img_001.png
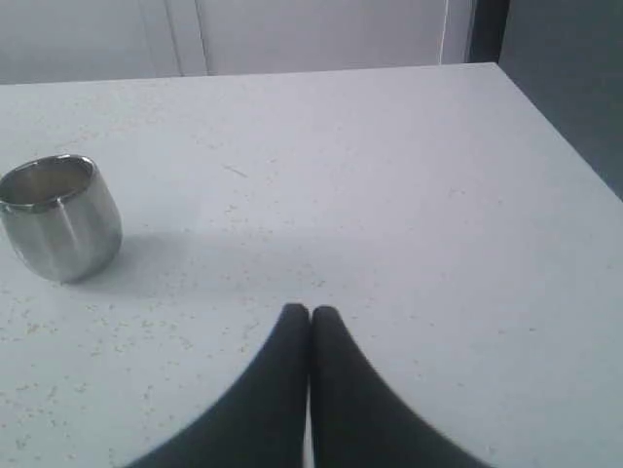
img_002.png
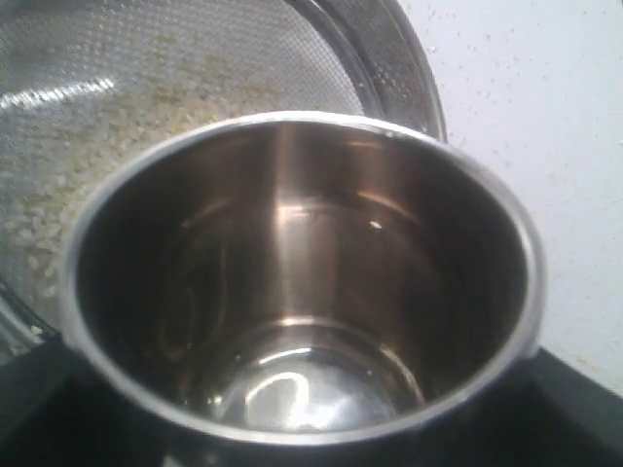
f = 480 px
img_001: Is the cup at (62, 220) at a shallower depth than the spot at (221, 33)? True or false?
True
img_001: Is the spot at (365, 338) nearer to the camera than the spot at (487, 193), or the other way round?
The spot at (365, 338)
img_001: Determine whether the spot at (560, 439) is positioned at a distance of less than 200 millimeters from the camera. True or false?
False
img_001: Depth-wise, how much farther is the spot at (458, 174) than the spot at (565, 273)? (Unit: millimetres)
~117 millimeters
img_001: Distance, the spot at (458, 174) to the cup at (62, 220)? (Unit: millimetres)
~352 millimeters
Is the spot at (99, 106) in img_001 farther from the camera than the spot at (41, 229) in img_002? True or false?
True
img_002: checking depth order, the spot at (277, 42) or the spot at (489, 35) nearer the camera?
The spot at (277, 42)
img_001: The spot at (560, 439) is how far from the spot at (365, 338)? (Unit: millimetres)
~121 millimeters
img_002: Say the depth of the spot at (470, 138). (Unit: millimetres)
~310 millimeters
